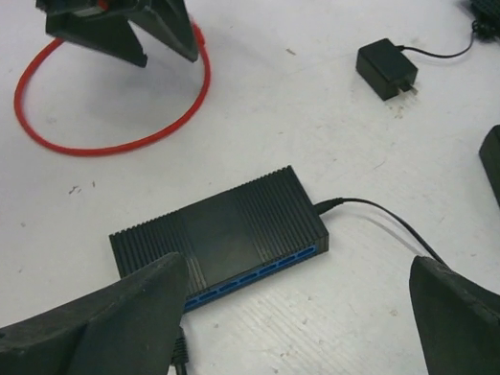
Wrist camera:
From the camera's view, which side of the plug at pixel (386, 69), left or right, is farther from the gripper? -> right
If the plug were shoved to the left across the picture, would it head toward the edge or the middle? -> the middle
